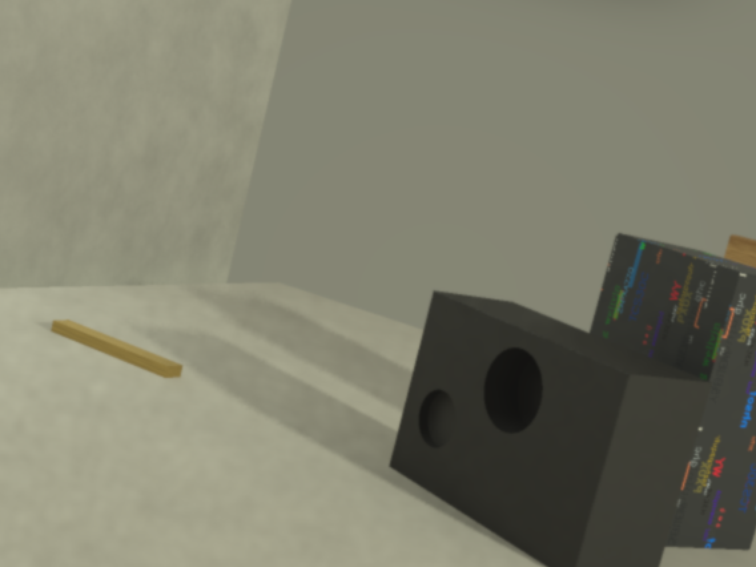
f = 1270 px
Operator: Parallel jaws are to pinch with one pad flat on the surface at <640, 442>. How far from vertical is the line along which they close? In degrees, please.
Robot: 90
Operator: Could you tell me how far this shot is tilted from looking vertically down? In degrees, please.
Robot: 82
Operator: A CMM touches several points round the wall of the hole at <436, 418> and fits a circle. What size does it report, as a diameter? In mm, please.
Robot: 31
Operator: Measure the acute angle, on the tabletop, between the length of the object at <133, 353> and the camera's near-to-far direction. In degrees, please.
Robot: 60
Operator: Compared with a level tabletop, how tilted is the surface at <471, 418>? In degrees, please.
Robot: 90
